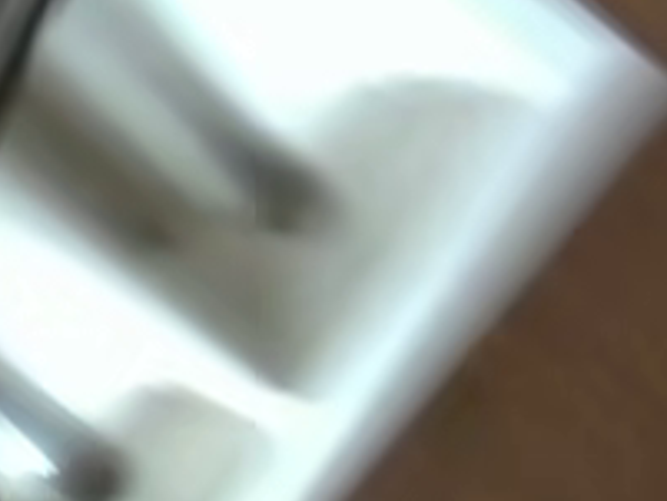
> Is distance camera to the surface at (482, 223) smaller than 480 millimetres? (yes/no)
Yes
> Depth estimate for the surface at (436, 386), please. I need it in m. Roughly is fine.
It's 0.33 metres away.
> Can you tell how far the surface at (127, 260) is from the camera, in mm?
Roughly 286 millimetres.
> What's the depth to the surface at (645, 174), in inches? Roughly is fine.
That's 14 inches.
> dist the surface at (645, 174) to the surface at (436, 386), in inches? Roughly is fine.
approx 3 inches
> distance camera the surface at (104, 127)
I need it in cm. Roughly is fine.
Maybe 28 centimetres.
